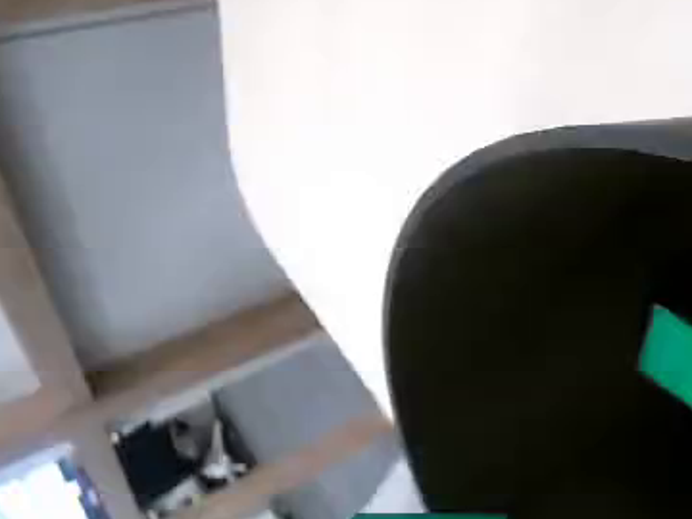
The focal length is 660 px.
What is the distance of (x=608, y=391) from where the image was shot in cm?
18.7

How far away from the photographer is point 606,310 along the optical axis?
179mm

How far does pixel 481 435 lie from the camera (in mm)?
172

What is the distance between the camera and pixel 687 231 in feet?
0.574
